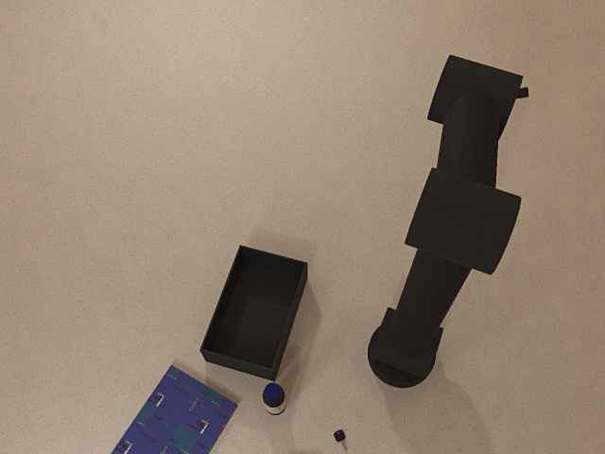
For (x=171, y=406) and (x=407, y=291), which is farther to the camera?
(x=171, y=406)

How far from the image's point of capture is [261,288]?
1396mm

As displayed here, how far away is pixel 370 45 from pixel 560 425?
1115mm

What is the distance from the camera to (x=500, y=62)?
1722 millimetres

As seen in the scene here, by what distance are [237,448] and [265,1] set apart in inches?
51.00

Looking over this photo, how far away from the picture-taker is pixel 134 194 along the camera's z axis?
5.004 feet

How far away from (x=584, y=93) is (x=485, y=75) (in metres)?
0.895

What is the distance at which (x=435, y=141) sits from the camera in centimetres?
159.4

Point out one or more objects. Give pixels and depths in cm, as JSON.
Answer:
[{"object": "bin", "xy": [255, 313], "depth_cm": 136.8}]

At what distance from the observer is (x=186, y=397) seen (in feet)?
4.161

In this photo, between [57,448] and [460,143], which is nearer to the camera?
[460,143]

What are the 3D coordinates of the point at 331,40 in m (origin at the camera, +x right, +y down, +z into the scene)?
(0.084, -0.545, 1.770)

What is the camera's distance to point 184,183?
1540mm

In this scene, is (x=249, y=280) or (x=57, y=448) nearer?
(x=57, y=448)

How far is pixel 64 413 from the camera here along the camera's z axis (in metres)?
1.270

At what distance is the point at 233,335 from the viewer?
4.410 feet

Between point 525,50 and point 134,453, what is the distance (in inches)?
57.82

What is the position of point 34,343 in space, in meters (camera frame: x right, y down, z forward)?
(-0.594, 0.259, 1.343)
